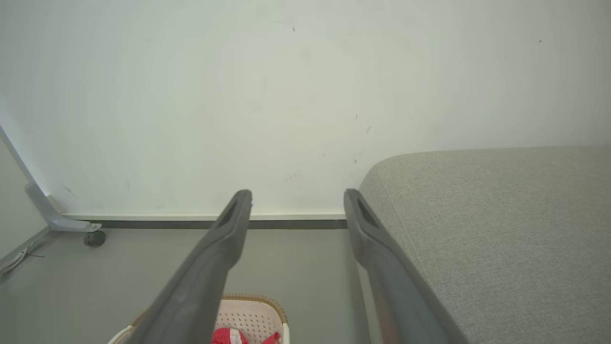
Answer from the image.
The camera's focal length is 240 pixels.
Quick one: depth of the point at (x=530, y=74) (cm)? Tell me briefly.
Somewhere near 51.4 centimetres.

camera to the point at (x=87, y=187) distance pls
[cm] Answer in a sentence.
I'd say 78.8 centimetres.

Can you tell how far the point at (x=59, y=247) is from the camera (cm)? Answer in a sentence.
It's roughly 81.1 centimetres from the lens.

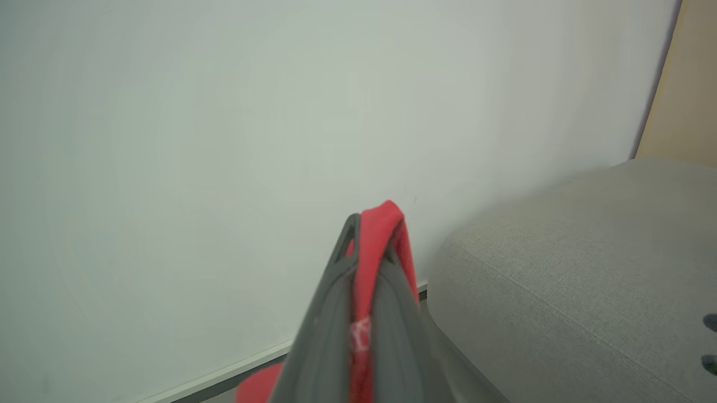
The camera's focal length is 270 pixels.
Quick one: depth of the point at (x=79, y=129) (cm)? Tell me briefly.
Somewhere near 34.7 centimetres.

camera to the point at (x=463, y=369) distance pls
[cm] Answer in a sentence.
I'd say 53.8 centimetres.

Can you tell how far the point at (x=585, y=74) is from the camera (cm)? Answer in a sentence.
It's roughly 78.2 centimetres from the lens.

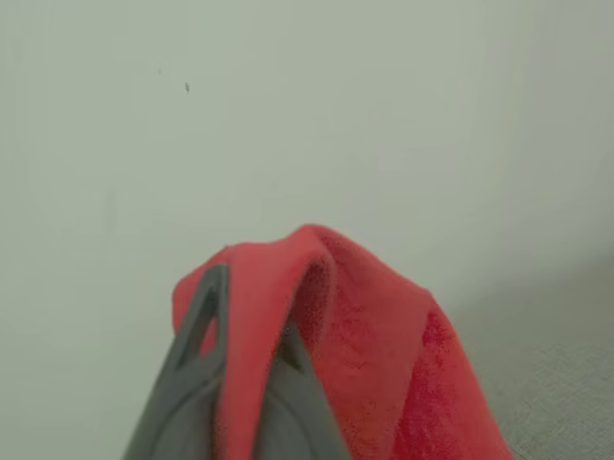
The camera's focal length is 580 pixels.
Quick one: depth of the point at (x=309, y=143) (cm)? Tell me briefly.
Somewhere near 65.1 centimetres.

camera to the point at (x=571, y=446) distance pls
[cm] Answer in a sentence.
I'd say 50.7 centimetres.

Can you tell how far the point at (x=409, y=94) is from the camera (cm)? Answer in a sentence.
It's roughly 71.4 centimetres from the lens.

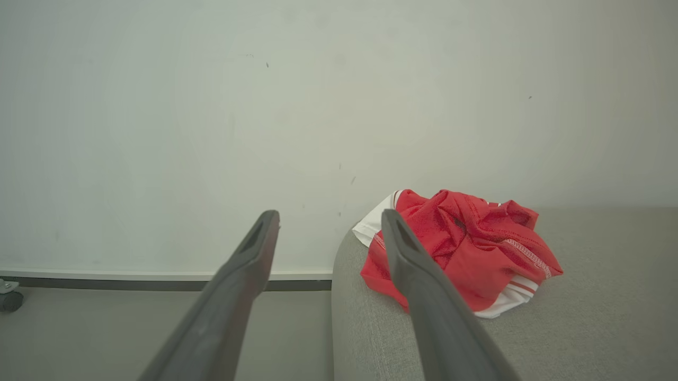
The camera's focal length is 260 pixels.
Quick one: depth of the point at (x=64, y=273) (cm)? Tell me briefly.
Somewhere near 68.4 centimetres.

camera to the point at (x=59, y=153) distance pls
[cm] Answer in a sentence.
I'd say 55.2 centimetres.

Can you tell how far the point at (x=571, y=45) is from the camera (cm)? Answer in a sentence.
It's roughly 48.7 centimetres from the lens.

